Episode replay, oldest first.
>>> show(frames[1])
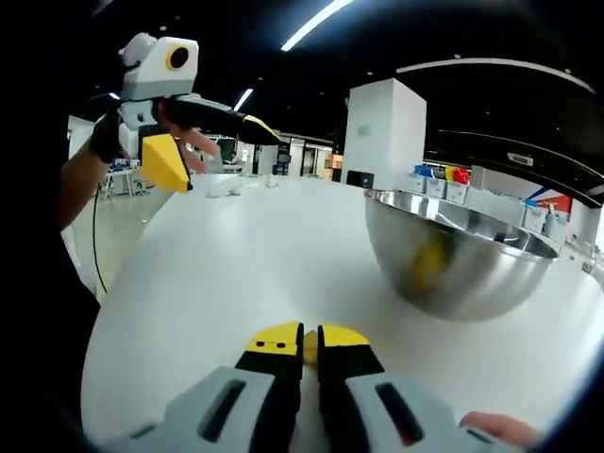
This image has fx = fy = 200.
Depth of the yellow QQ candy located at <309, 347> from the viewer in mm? 104 millimeters from the camera.
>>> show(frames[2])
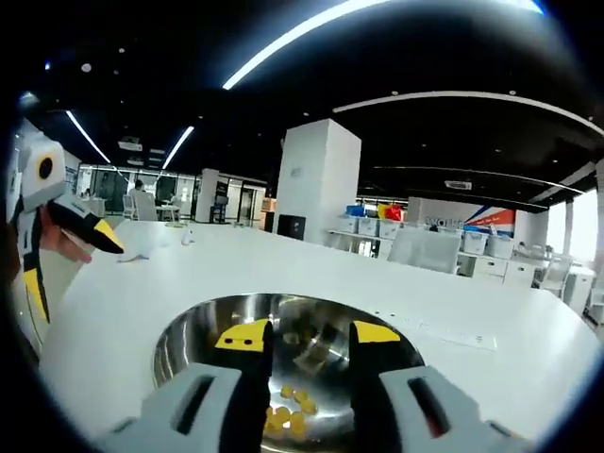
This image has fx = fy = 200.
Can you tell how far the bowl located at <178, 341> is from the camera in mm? I'd say 106 millimeters.
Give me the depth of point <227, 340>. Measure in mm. Its depth is about 81 millimeters.
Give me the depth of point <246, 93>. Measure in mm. 2454 millimeters, roughly.
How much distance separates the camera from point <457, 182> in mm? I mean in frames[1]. It's about 1779 millimeters away.
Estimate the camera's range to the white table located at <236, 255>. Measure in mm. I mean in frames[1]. It's roughly 217 millimeters from the lens.
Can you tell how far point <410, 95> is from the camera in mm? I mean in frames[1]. I'd estimate 2463 millimeters.
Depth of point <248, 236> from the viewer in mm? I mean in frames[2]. 1207 millimeters or so.
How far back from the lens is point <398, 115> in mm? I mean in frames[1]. About 2448 millimeters.
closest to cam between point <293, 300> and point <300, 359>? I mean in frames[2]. Point <300, 359> is closest.
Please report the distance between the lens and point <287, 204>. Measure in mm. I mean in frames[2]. Estimated at 3270 millimeters.
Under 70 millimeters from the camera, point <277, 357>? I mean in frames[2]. No.
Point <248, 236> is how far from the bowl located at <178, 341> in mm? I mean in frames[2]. They're about 1139 millimeters apart.
